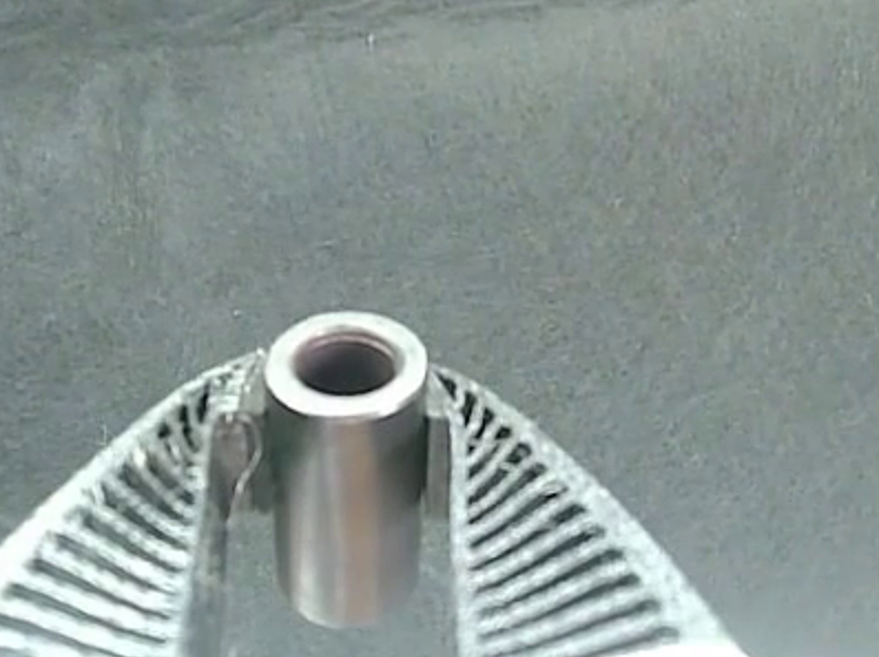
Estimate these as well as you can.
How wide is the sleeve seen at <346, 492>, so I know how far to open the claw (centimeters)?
2.1
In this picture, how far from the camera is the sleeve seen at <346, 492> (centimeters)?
12.3
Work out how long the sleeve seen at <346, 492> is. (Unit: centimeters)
4.3
